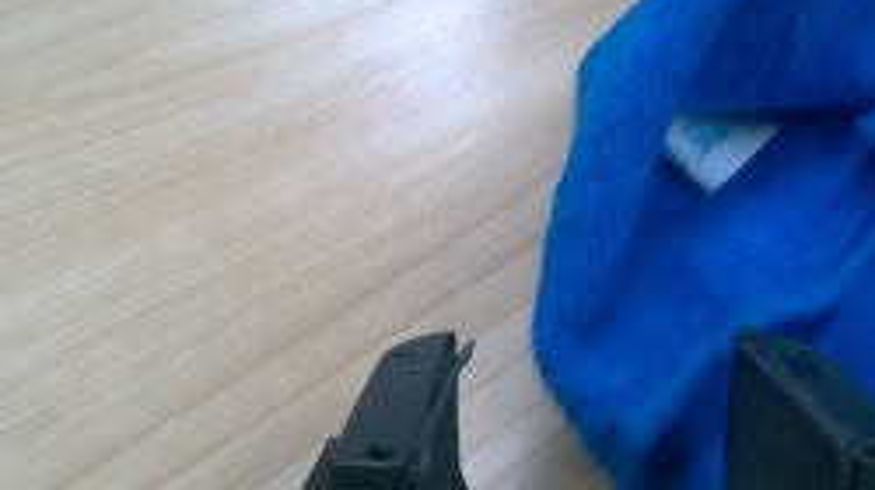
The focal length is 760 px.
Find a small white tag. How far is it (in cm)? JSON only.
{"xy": [712, 148], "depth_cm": 14.8}
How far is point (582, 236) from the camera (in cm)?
12.5
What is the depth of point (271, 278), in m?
0.153
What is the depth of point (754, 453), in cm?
8.9
